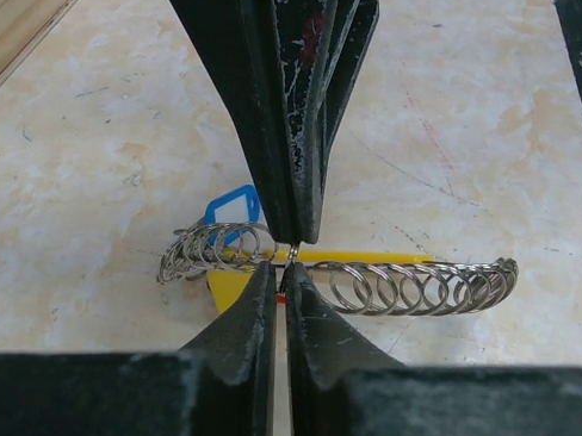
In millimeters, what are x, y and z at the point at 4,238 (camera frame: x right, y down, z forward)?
(-166, 12, 264)

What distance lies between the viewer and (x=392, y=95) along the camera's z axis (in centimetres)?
30.6

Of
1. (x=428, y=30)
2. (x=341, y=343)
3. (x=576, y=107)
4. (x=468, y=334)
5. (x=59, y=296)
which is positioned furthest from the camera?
(x=428, y=30)

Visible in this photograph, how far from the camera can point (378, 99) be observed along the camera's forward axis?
1.000 feet

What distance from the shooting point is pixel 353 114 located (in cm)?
29.8

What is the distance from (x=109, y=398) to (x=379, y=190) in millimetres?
240

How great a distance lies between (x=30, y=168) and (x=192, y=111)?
0.111 m

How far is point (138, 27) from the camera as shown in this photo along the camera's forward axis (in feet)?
1.247

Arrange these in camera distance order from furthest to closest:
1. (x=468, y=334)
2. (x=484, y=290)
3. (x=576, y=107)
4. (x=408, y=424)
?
1. (x=576, y=107)
2. (x=468, y=334)
3. (x=484, y=290)
4. (x=408, y=424)

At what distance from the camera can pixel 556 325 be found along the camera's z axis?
21.0 centimetres

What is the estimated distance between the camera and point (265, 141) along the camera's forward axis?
110 mm

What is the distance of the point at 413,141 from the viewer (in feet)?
0.922

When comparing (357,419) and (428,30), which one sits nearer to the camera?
(357,419)

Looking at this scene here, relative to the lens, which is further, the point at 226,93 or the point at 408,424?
the point at 226,93

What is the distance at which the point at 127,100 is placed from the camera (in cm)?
32.7

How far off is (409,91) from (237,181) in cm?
13.0

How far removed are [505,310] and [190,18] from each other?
18.8cm

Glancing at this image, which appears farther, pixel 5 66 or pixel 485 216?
pixel 5 66

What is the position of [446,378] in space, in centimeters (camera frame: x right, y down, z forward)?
(1.1, 1.1, 3.3)

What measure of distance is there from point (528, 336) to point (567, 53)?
0.214 meters

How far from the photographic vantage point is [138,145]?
0.981ft

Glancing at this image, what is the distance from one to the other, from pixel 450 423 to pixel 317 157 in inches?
3.59

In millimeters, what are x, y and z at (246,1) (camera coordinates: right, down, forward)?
(-9, -44, 95)
